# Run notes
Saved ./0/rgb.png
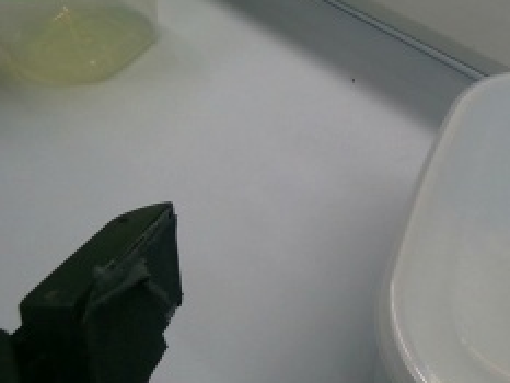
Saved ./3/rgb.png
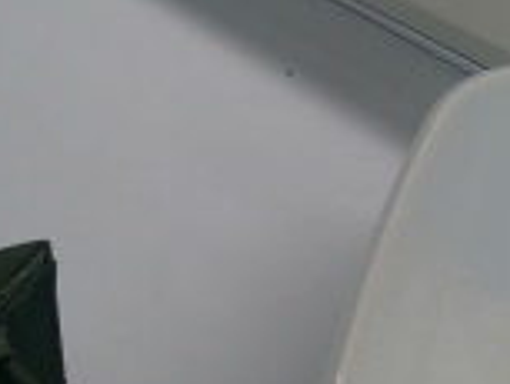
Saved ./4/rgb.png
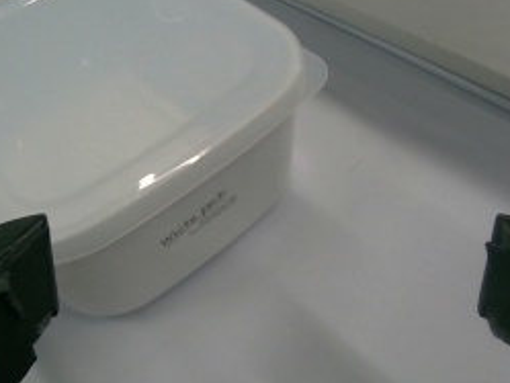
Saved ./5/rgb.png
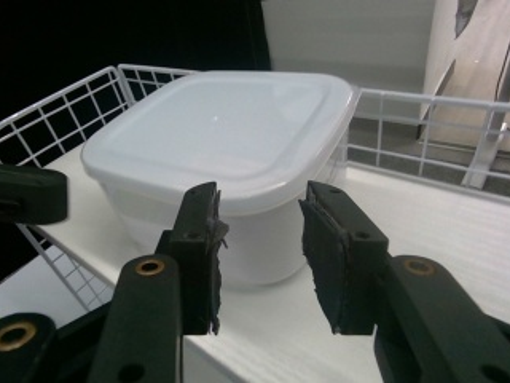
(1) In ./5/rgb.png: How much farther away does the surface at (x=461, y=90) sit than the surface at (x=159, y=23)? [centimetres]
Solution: roughly 55.7 centimetres
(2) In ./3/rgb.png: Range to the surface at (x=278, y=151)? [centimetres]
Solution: roughly 22.7 centimetres
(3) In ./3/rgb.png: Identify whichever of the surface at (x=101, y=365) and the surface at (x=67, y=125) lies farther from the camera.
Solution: the surface at (x=67, y=125)
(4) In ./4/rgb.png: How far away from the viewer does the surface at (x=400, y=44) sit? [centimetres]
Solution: roughly 22.2 centimetres
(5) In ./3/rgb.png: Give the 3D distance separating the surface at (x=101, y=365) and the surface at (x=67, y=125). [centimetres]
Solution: roughly 8.7 centimetres
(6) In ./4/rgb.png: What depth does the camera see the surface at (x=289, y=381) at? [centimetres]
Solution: roughly 14.4 centimetres
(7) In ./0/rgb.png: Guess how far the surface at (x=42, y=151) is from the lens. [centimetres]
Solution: roughly 23.1 centimetres
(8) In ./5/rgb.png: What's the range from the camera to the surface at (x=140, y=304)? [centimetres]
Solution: roughly 5.9 centimetres
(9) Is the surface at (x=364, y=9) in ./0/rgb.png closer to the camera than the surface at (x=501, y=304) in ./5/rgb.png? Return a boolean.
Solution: false
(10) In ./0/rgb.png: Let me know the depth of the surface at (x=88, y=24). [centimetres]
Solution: roughly 23.9 centimetres
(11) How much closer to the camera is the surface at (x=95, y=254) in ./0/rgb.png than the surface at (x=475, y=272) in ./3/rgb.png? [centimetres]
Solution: 12.0 centimetres
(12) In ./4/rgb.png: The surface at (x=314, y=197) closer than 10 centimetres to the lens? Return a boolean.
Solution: false
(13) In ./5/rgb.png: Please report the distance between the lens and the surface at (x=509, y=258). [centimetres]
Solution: roughly 16.8 centimetres
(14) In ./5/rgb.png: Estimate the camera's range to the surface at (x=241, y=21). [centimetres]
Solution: roughly 133.2 centimetres
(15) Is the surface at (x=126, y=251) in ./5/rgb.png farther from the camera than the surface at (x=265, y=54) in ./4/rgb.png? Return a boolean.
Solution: true
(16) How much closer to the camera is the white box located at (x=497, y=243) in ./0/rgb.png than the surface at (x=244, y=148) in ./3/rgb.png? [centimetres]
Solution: 5.6 centimetres
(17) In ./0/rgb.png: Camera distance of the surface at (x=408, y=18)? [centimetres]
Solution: roughly 24.2 centimetres
